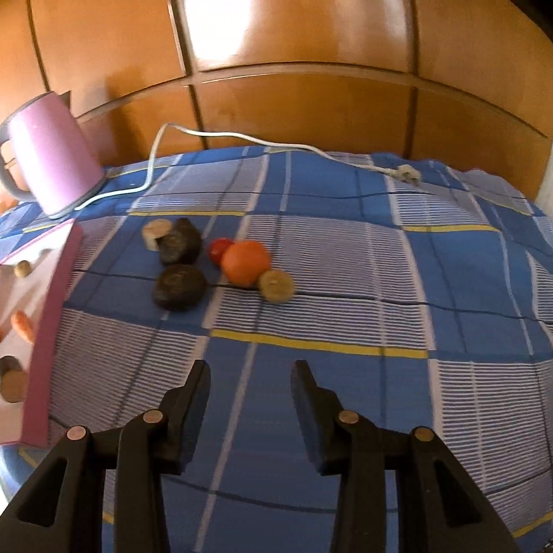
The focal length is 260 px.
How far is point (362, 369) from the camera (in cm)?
15.9
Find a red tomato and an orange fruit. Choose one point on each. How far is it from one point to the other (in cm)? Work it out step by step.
Red tomato: at (218, 246), depth: about 22.8 cm
Orange fruit: at (247, 260), depth: about 19.8 cm
Gap in the image plane: about 3.0 cm
Depth gap = 22.8 - 19.8 = 3.0 cm
Distance = sqrt(gap in the image plane^2 + depth gap^2) = sqrt(3.0^2 + 3.0^2) = 4.2 cm
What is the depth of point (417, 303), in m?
0.185
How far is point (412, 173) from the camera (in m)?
0.283
